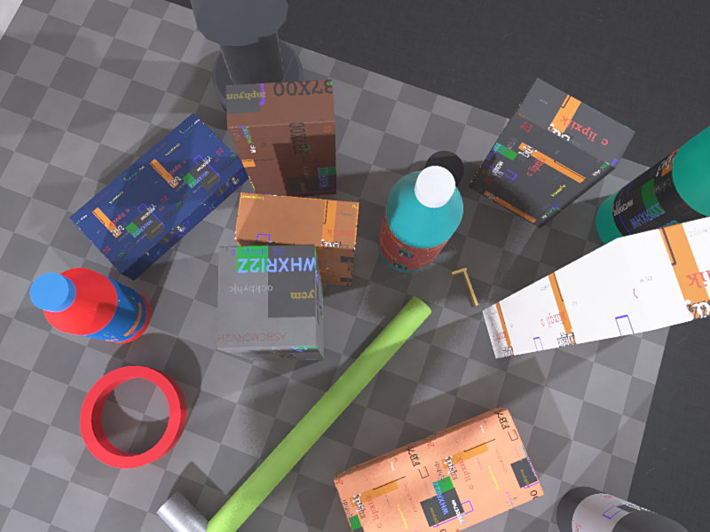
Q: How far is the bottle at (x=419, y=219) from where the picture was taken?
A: 47.4 cm
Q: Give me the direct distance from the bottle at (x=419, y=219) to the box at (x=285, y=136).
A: 13.3 cm
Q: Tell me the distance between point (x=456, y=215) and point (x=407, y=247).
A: 5.7 cm
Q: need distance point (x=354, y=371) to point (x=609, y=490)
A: 28.6 cm
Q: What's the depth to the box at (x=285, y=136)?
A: 48.1 cm
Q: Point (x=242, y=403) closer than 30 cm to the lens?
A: no
